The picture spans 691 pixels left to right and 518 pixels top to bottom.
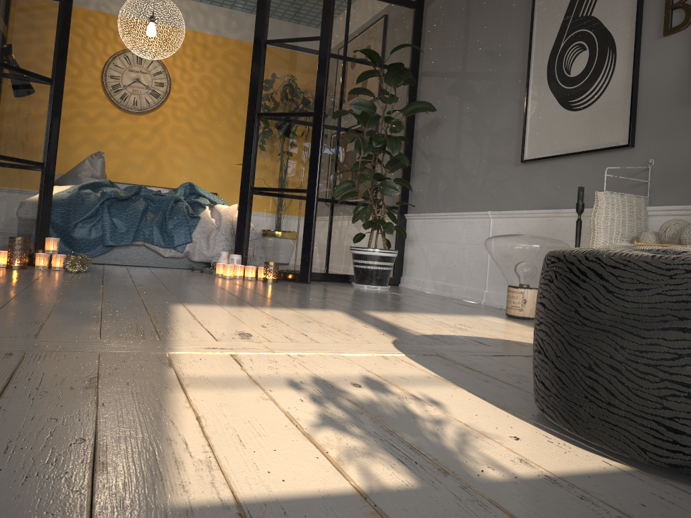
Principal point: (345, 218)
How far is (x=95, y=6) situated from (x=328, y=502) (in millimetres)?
6959

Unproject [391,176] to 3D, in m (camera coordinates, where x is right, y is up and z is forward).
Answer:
(0.37, 0.34, 4.91)

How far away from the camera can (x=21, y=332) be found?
1.62m

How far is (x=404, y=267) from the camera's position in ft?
16.1

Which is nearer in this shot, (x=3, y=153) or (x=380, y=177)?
(x=3, y=153)

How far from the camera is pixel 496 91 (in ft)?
12.9

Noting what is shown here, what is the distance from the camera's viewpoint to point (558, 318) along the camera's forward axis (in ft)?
3.53

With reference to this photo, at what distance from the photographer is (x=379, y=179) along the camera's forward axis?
4.38 metres

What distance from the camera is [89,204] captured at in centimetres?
453

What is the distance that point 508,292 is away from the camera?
3.11 metres

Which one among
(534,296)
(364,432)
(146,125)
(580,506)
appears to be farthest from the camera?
(146,125)

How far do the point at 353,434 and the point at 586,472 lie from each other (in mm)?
361

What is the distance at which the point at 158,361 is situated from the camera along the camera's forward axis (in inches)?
55.1

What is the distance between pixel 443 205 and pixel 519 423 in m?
3.37

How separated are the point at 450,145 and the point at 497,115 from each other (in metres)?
0.57

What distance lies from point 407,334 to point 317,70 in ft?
8.53

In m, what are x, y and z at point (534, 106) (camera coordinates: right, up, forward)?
(1.12, 0.66, 3.54)

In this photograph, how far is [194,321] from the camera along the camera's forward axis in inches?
81.8

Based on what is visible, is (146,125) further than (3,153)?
Yes

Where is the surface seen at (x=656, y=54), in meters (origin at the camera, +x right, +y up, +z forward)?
(1.45, 0.77, 2.79)

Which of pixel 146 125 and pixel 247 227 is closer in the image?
pixel 247 227

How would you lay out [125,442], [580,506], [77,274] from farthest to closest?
[77,274] > [125,442] > [580,506]

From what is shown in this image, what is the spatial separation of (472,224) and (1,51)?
314 centimetres
